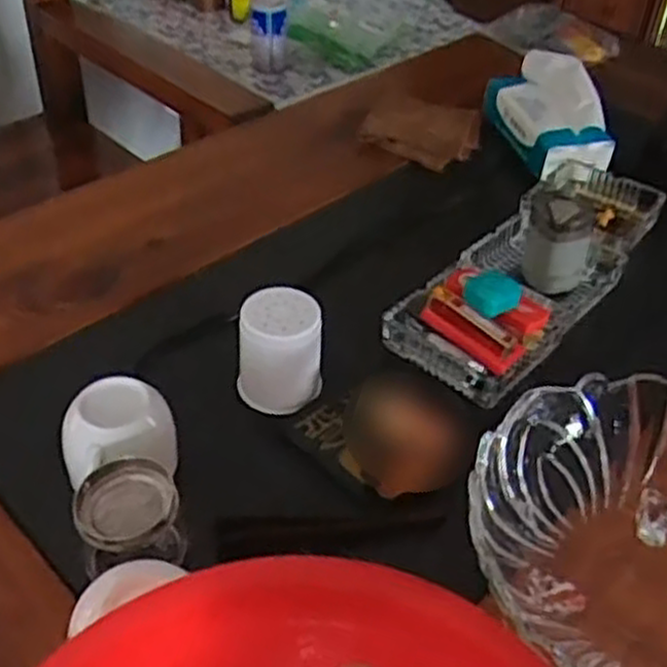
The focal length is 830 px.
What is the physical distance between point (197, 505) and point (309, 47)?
1.095 meters

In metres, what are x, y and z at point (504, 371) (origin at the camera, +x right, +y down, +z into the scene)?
(0.138, 0.030, 0.665)

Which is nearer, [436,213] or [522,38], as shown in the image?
[436,213]

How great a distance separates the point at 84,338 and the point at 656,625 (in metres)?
0.483

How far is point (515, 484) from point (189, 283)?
1.205 ft

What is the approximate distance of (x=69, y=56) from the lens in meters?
1.468

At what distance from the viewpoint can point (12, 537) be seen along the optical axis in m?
0.569

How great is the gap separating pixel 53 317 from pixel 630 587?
1.698 ft

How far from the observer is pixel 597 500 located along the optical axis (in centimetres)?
57.5

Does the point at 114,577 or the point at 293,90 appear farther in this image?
the point at 293,90

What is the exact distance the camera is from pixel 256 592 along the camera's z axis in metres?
0.443

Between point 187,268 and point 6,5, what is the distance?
0.960 meters

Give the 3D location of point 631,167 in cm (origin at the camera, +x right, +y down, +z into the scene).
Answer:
(33.7, -18.8, 91.7)

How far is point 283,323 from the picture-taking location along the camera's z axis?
0.630 metres

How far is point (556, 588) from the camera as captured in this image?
1.684 ft

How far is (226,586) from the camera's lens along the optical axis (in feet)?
1.459

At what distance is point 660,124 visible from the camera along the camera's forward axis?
0.902 metres

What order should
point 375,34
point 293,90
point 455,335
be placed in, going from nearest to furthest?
1. point 455,335
2. point 293,90
3. point 375,34

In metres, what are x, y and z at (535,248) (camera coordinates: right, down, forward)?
(0.185, -0.078, 0.749)

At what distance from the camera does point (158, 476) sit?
21.15 inches

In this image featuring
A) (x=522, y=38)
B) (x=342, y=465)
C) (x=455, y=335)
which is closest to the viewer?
(x=342, y=465)

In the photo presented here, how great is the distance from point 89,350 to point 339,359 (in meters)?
0.218

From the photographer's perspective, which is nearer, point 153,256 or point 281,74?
point 153,256
